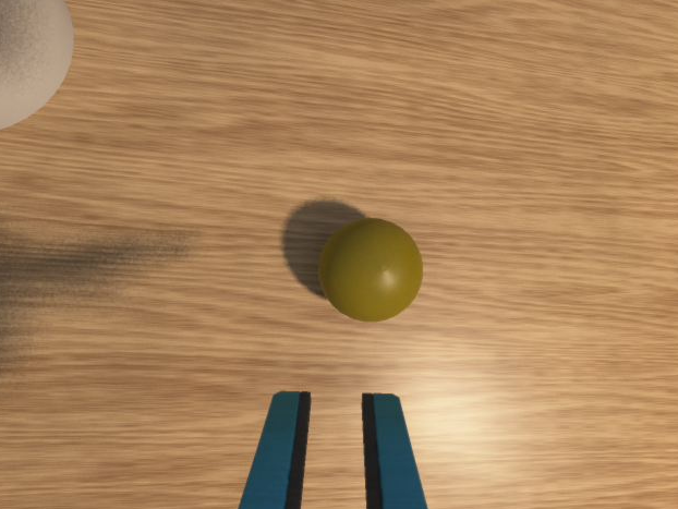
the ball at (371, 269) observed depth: 6 inches
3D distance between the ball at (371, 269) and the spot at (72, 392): 5 inches
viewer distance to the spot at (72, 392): 7 inches
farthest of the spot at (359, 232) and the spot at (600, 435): the spot at (600, 435)
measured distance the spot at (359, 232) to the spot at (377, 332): 2 inches
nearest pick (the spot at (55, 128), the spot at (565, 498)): the spot at (55, 128)
